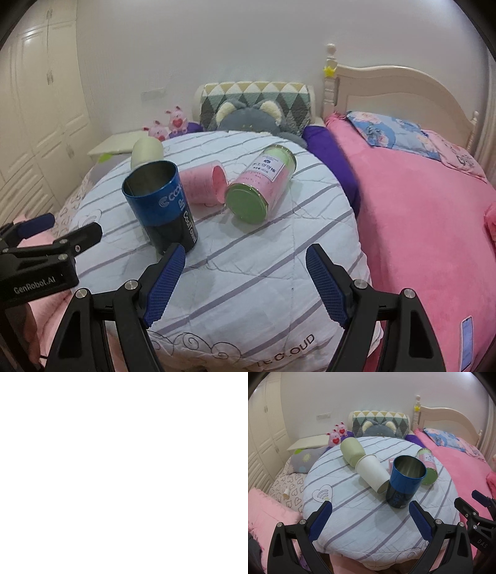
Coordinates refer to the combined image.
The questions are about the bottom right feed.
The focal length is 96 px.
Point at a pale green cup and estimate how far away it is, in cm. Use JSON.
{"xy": [352, 452], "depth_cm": 29.7}
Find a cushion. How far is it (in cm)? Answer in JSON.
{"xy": [379, 422], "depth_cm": 97.1}
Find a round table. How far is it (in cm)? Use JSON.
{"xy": [348, 519], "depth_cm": 19.2}
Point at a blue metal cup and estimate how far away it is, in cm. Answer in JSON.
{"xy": [404, 481], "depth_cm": 15.1}
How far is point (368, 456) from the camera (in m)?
0.250
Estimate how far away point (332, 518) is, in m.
0.192
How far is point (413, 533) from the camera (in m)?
0.164
